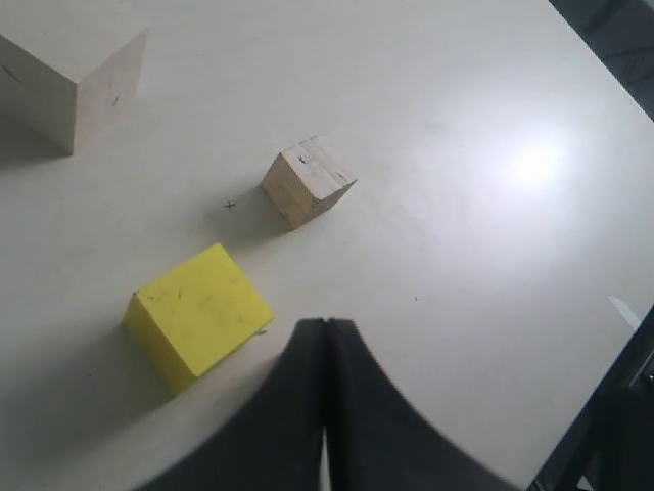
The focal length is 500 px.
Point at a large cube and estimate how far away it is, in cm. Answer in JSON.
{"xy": [72, 53], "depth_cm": 31.6}
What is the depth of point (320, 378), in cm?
9.1
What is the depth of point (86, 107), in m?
0.341
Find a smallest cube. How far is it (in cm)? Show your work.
Pixel: (305, 181)
Endpoints: (276, 204), (332, 158)
Size in pixels = sqrt((332 - 276)^2 + (204 - 158)^2) = 72 px
Real size: about 6.1 cm
Distance = focal length * real size / size in pixels = 500 * 6.1 / 72 = 42.4 cm
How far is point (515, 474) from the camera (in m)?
0.403
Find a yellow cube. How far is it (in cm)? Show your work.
Pixel: (202, 309)
Endpoints: (145, 352), (244, 274)
Size in pixels = sqrt((244 - 145)^2 + (352 - 274)^2) = 126 px
Real size: about 8.0 cm
Distance = focal length * real size / size in pixels = 500 * 8.0 / 126 = 31.7 cm
